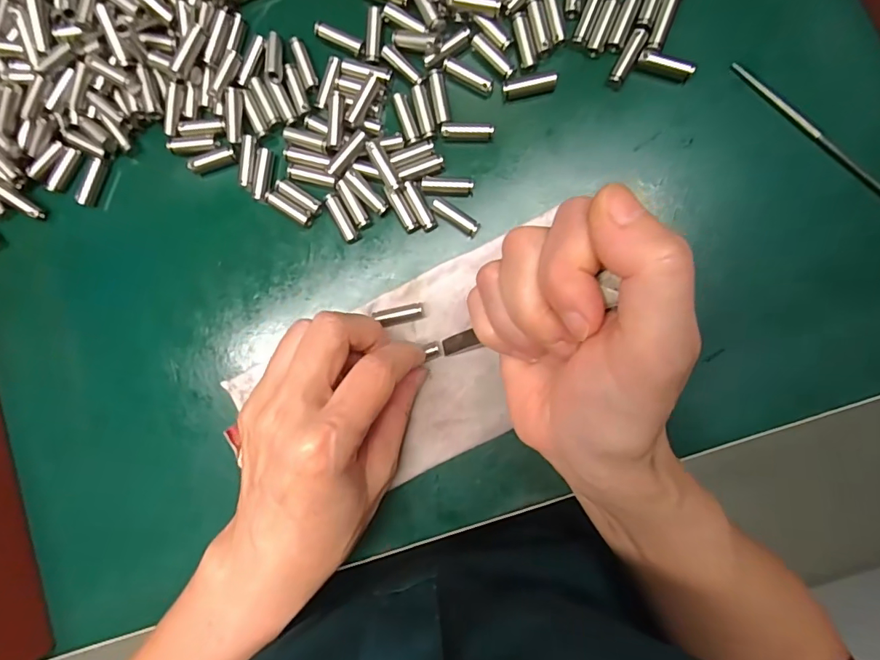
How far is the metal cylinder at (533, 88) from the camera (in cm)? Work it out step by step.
Endpoints: (502, 91), (557, 79)
Actual size ≈ 2.6 cm
Apparent size = √((557 - 502)² + (91 - 79)²) = 56 px
Focal length ≈ 470 px
Distance from the camera = focal length × actual size / apparent size = 470 × 2.6 / 56 = 21.8 cm
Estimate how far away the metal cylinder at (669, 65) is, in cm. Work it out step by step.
Endpoints: (638, 57), (692, 75)
Actual size ≈ 2.6 cm
Apparent size = √((692 - 638)² + (75 - 57)²) = 57 px
Distance from the camera = focal length × actual size / apparent size = 470 × 2.6 / 57 = 21.4 cm
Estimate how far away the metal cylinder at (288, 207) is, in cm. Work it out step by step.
Endpoints: (266, 193), (310, 223)
Actual size ≈ 2.7 cm
Apparent size = √((310 - 266)² + (223 - 193)²) = 53 px
Distance from the camera = focal length × actual size / apparent size = 470 × 2.7 / 53 = 23.9 cm
